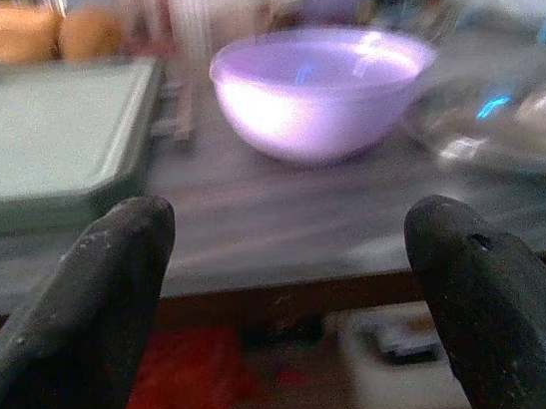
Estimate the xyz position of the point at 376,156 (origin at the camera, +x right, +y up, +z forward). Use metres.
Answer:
(0.072, 0.033, 0.281)

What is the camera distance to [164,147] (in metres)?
0.303

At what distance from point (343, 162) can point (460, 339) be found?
209 mm

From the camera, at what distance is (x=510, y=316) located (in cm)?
6.1

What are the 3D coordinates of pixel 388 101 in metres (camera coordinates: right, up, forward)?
(0.064, 0.057, 0.224)

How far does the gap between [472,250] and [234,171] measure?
21.2cm

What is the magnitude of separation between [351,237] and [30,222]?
17.5 cm

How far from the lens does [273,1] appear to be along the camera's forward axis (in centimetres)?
49.2

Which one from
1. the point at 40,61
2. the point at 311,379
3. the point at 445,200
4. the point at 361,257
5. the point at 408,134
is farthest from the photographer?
the point at 311,379

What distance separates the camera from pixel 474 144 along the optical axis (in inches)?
10.76

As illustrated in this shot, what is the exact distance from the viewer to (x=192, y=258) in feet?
0.669

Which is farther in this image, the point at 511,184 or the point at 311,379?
the point at 311,379

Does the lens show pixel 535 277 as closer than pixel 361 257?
Yes

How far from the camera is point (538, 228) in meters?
0.216

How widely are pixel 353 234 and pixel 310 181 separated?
0.056m

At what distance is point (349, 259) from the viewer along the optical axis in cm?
20.6

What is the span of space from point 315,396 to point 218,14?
31.06 inches

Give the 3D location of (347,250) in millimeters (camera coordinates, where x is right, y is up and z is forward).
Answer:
(38, -24, 207)

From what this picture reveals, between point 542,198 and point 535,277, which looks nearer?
point 535,277

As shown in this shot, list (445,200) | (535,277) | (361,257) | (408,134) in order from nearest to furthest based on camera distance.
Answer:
1. (535,277)
2. (445,200)
3. (361,257)
4. (408,134)

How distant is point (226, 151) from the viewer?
296 millimetres

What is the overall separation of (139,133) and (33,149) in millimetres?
69

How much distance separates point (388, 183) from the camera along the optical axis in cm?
25.4
